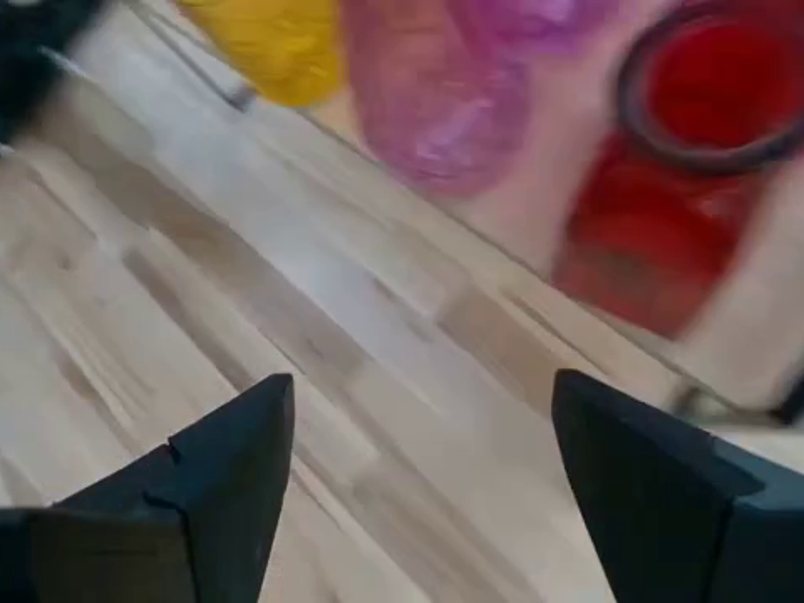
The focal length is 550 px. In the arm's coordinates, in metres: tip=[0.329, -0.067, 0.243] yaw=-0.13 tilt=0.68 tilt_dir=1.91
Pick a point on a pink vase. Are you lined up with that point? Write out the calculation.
Pink vase: pixel (439, 91)
Where the gripper would land if lowered vertically: (531, 422)
Offset right in the picture ≈ -0.008 m
Offset up in the picture ≈ 0.107 m
Picture right, in the arm's axes = (cos(yaw), sin(yaw)) = (cos(-0.13), sin(-0.13)) = (0.992, -0.130)
Picture up, in the arm's axes = (-sin(yaw), cos(yaw)) = (0.130, 0.992)
Move = offset right · picture right + offset up · picture up = -0.008 · (0.992, -0.130) + 0.107 · (0.130, 0.992) = (0.006, 0.107) m
Target = tip + move = (0.329, -0.067) + (0.006, 0.107) = (0.335, 0.040) m
Length of the move = √(0.006² + 0.107²) = 0.107 m
Lined up (within 0.02 m)? 0.107 ≥ 0.02, so no
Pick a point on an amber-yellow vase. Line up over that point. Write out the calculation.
Amber-yellow vase: pixel (275, 36)
Where the gripper would land if lowered vertically: (531, 422)
Offset right in the picture ≈ -0.082 m
Offset up in the picture ≈ 0.161 m
Picture right, in the arm's axes = (cos(yaw), sin(yaw)) = (cos(-0.13), sin(-0.13)) = (0.992, -0.130)
Picture up, in the arm's axes = (-sin(yaw), cos(yaw)) = (0.130, 0.992)
Move = offset right · picture right + offset up · picture up = -0.082 · (0.992, -0.130) + 0.161 · (0.130, 0.992) = (-0.060, 0.170) m
Target = tip + move = (0.329, -0.067) + (-0.060, 0.170) = (0.269, 0.103) m
Length of the move = √((-0.060)² + 0.170²) = 0.180 m
Lined up before the move (within 0.02 m)? 0.180 ≥ 0.02, so no
